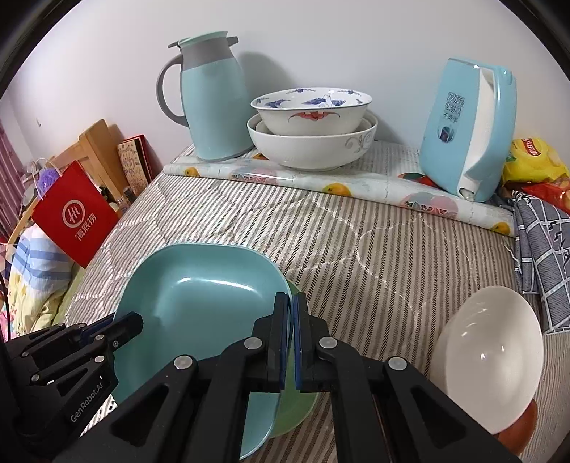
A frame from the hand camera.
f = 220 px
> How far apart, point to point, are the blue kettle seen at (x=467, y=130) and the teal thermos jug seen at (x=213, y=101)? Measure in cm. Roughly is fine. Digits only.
37
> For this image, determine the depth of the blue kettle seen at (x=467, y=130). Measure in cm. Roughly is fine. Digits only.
19
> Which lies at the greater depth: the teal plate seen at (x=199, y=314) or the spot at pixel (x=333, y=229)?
spot at pixel (x=333, y=229)
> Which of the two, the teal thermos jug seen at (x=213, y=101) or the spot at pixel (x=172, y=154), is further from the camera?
spot at pixel (x=172, y=154)
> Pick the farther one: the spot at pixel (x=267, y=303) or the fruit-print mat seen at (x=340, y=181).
fruit-print mat seen at (x=340, y=181)
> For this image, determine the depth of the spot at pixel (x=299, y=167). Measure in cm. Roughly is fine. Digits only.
29
